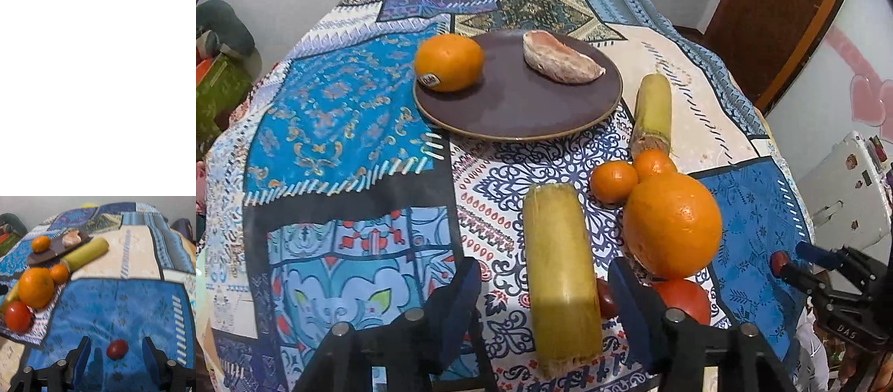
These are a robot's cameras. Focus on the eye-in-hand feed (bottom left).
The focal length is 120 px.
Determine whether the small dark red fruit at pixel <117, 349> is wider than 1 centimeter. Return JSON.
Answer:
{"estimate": true}
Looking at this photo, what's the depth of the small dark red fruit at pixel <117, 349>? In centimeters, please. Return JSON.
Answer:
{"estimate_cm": 13.0}
